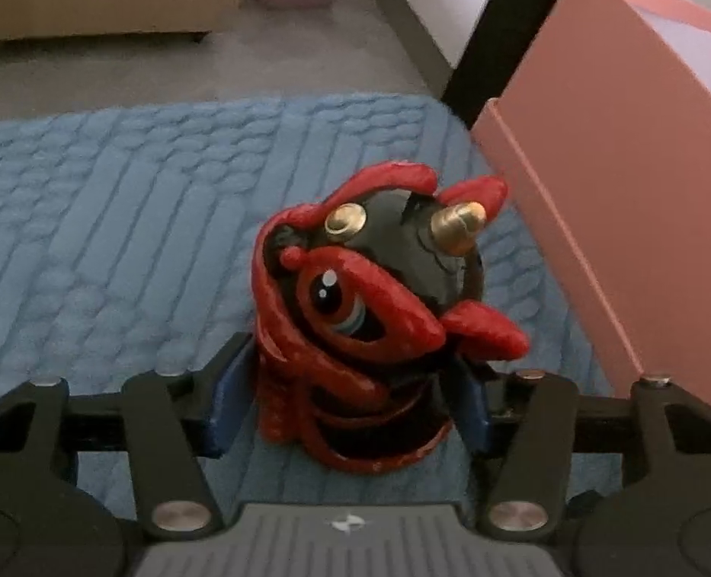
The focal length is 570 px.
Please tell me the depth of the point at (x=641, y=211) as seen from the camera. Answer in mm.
Roughly 201 mm.
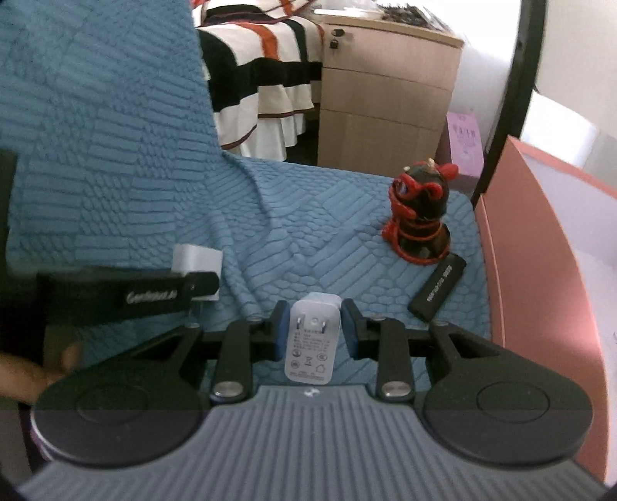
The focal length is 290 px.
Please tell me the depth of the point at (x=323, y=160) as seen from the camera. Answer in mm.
Roughly 1015 mm.
